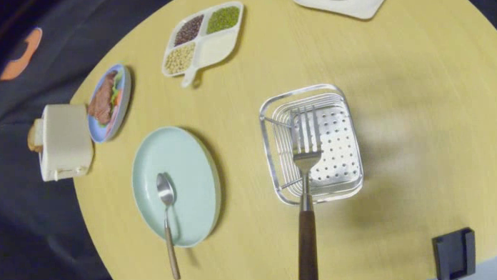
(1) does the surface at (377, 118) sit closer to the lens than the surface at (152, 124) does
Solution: yes
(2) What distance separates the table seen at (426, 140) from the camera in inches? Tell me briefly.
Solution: It's roughly 8.2 inches from the lens.
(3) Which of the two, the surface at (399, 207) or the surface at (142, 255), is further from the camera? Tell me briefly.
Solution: The surface at (142, 255) is farther.
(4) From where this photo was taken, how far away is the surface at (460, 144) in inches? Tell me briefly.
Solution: The camera is 7.4 inches from the surface at (460, 144).
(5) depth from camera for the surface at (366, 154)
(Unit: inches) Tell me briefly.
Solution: Close to 9.5 inches.
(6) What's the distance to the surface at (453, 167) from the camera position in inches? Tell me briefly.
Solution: Its depth is about 7.4 inches.
